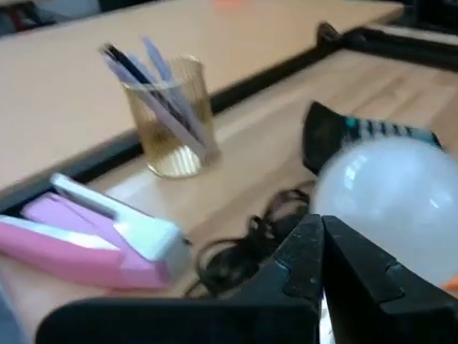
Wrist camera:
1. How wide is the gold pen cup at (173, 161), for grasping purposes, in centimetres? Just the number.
7.4
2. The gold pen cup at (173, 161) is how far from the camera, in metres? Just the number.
0.353
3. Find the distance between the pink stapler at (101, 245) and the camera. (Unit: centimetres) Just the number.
24.1
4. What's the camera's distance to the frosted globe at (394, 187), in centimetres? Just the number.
12.0
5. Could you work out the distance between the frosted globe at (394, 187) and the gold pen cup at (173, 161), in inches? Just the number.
10.8
